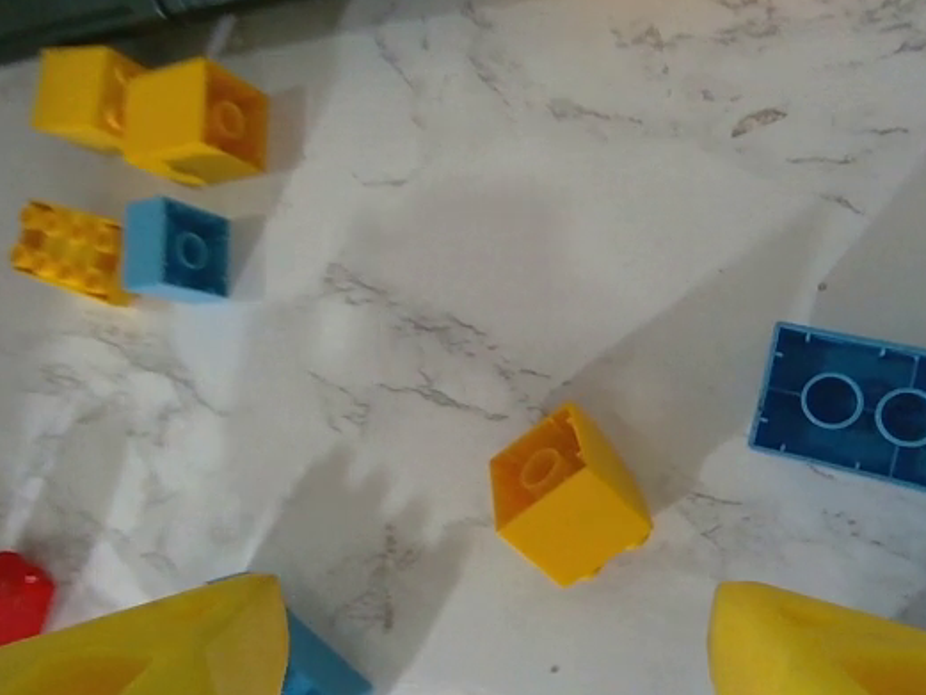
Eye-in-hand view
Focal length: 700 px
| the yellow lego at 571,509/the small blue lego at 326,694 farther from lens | small blue lego |
